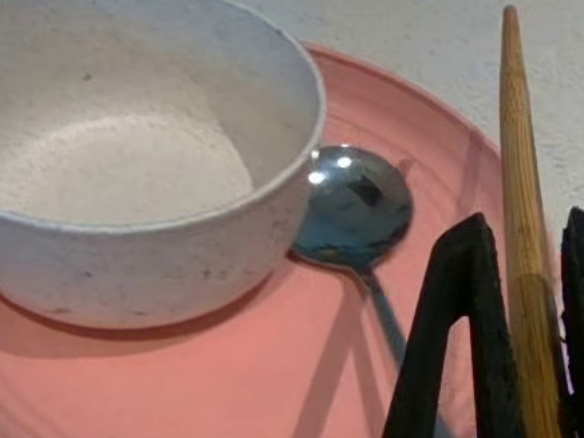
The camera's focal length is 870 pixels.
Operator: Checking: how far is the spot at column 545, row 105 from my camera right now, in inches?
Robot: 15.4
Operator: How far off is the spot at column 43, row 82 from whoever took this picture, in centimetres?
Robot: 30.5
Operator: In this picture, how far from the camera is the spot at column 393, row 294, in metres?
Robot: 0.289
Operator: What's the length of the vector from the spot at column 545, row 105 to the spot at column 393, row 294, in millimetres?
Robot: 152
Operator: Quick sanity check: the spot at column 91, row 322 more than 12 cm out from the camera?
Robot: Yep
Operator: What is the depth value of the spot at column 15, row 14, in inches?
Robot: 11.4
